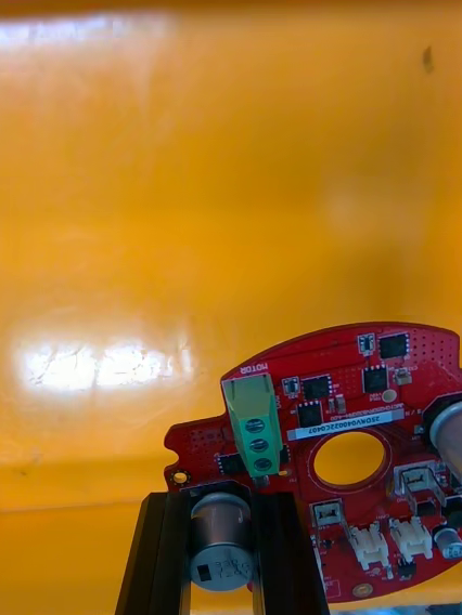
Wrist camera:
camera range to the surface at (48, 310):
8 in
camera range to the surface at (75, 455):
10 in
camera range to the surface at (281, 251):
8 in
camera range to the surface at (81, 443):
10 in
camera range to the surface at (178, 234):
7 in
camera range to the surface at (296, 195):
7 in
